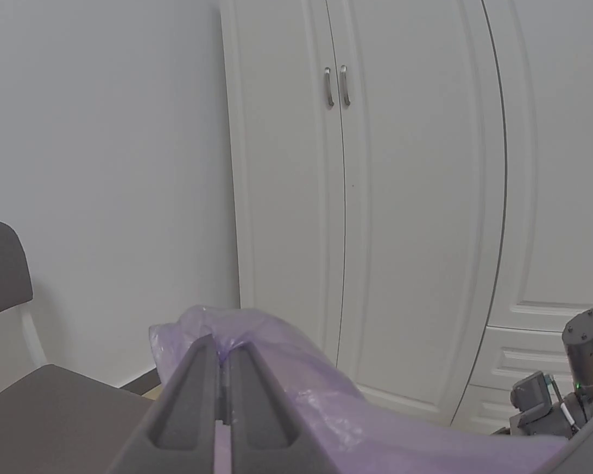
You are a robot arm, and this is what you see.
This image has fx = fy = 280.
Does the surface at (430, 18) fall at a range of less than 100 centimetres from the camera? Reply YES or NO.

YES.

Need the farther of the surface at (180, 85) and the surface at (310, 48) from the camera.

The surface at (180, 85).

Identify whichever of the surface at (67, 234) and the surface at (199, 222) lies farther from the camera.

The surface at (199, 222).

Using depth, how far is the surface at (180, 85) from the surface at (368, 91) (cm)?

~71 centimetres.

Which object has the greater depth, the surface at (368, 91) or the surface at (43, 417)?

The surface at (368, 91).

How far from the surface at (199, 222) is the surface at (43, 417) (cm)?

~88 centimetres.

